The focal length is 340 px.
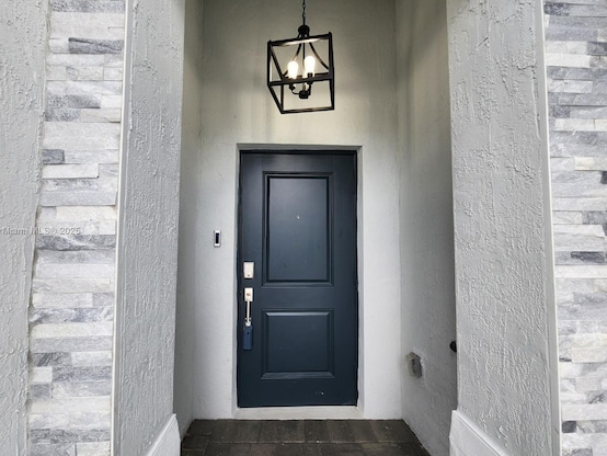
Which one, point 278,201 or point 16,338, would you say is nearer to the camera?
point 16,338

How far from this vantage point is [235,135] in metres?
2.27

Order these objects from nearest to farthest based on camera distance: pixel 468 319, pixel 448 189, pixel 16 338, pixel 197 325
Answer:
pixel 16 338 → pixel 468 319 → pixel 448 189 → pixel 197 325

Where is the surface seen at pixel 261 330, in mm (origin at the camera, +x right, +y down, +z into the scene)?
(-294, 708, 2301)

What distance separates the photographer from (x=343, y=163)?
2.41 metres

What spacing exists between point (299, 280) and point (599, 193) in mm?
1736

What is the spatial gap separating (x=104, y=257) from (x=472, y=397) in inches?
43.9

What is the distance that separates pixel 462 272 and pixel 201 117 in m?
1.90

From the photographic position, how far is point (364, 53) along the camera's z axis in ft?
7.82

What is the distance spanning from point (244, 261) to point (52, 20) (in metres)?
1.70

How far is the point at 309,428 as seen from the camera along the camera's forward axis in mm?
2032

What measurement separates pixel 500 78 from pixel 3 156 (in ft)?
3.93

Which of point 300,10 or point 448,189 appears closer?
point 448,189

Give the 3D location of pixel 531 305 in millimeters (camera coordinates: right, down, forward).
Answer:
(551, 187, 833)

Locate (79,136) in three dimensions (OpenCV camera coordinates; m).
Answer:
(-0.53, -0.22, 0.78)

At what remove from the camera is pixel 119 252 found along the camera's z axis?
2.55ft

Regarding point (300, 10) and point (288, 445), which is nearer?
point (288, 445)

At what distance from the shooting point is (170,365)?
1.11 m

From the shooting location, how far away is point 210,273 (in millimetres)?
2196

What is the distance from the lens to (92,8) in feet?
2.62

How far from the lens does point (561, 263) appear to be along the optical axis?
79 centimetres

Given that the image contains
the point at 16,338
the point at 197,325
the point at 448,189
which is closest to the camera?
the point at 16,338

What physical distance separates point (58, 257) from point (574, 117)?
1.25 m
